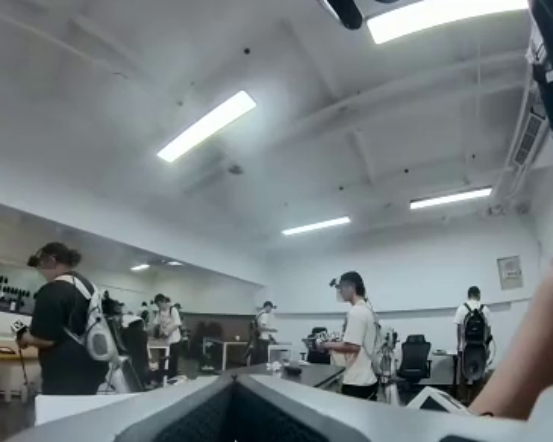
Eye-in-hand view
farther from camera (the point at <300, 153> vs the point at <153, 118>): the point at <300, 153>
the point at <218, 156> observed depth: 3.49 metres
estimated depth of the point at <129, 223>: 3.01 metres
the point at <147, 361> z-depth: 2.08 metres
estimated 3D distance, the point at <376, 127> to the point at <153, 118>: 2.97 metres
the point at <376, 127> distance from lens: 3.02 metres
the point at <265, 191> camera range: 4.27 metres
